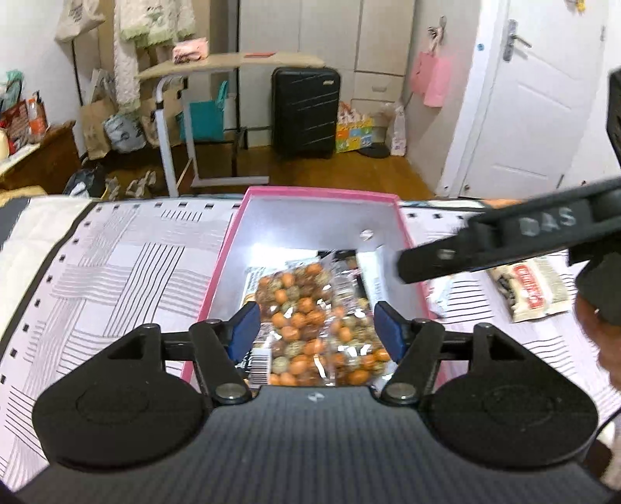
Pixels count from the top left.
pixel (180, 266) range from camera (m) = 0.398
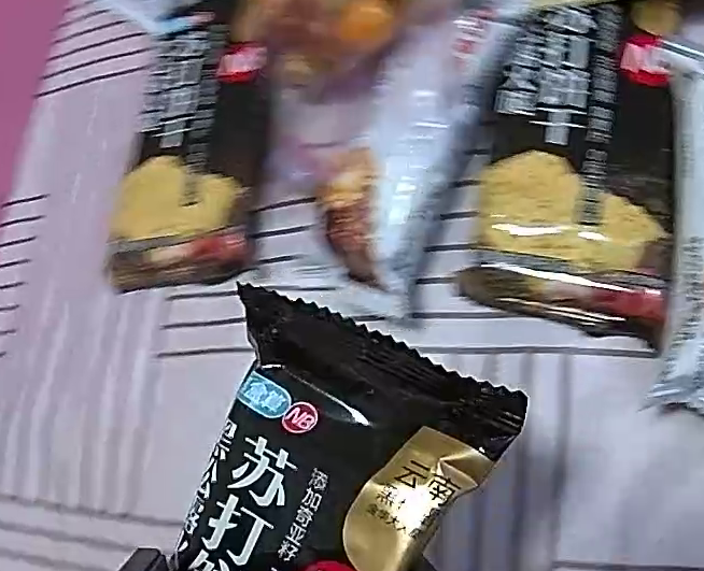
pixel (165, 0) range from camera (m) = 0.304
